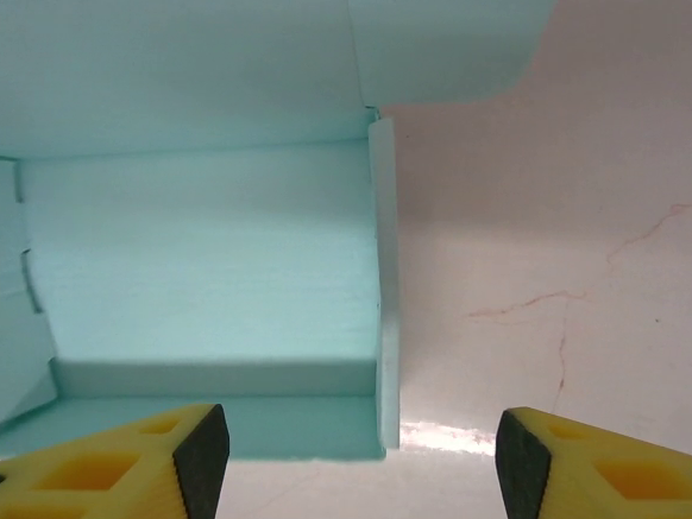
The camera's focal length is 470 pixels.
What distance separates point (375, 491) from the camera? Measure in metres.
approximately 0.189m
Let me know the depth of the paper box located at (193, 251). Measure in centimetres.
approximately 18.3cm
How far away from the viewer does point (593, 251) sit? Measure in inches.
approximately 6.7in
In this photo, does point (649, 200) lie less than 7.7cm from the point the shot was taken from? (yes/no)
no
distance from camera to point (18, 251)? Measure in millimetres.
approximately 190mm
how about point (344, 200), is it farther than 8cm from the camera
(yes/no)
yes
